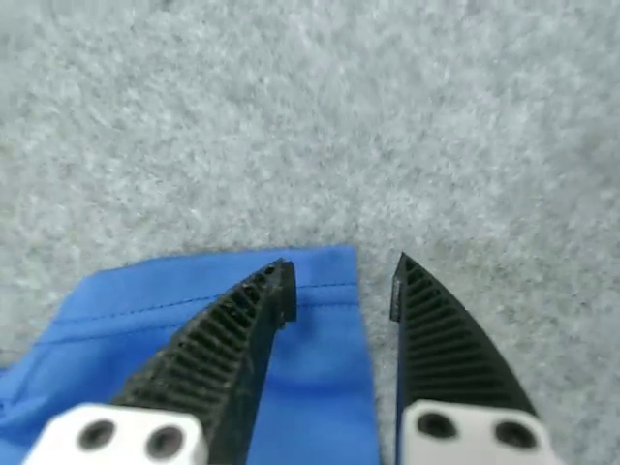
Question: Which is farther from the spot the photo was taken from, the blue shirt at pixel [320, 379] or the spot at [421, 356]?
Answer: The blue shirt at pixel [320, 379] is the more distant one.

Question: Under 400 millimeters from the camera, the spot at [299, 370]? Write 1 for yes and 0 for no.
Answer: 1

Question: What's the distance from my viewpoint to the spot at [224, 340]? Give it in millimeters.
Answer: It's 102 millimeters away.

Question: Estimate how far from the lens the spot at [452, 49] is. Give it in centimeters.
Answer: Looks like 14.5 centimeters.

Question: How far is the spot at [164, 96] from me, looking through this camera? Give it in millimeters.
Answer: Around 145 millimeters.

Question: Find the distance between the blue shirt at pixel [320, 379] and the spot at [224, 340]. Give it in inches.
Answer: 2.1 inches

